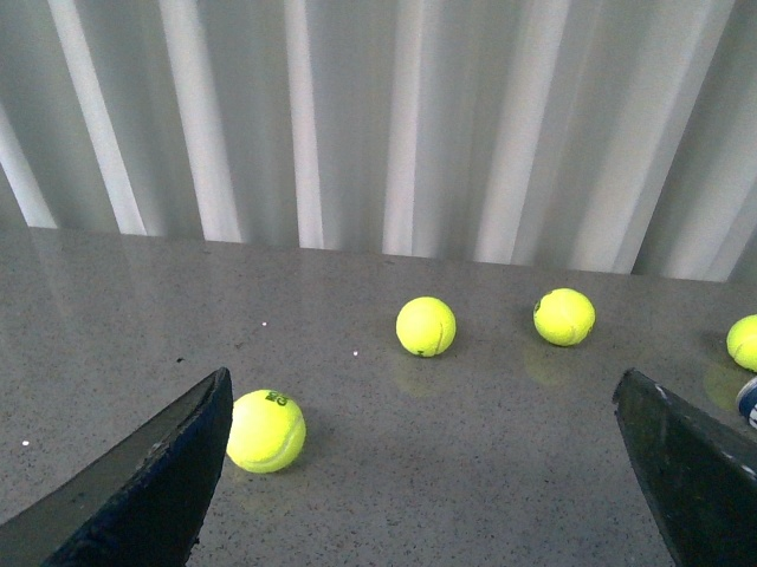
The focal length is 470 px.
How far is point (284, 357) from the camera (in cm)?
52.4
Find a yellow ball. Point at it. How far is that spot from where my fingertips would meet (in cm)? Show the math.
Where the fingertips would meet: pixel (419, 389), depth ≈ 10.2 cm
Yellow ball: pixel (266, 436), depth ≈ 36.2 cm
Ahead = object depth − fingertip depth = 36.2 − 10.2 = 26.0 cm
Right of the fingertips ≈ -9.4 cm
Down from the fingertips ≈ 9.1 cm
Total distance = √(ahead² + right² + down²) = √(26.0² + (-9.4)² + 9.1²) = 29.1 cm
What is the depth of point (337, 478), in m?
0.39
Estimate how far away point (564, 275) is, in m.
0.73
